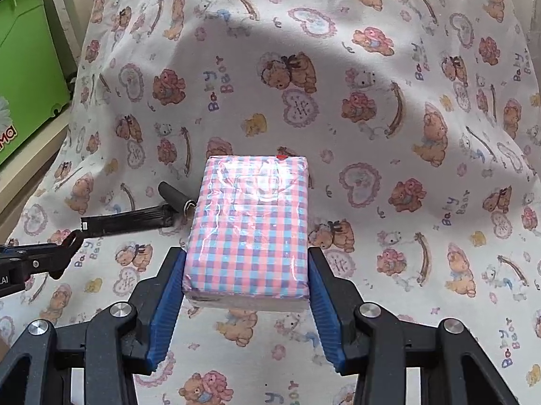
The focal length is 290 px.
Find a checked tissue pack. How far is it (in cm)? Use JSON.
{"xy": [251, 224], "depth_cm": 11.8}
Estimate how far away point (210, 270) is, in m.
0.106
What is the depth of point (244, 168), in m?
0.139
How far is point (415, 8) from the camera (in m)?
0.186
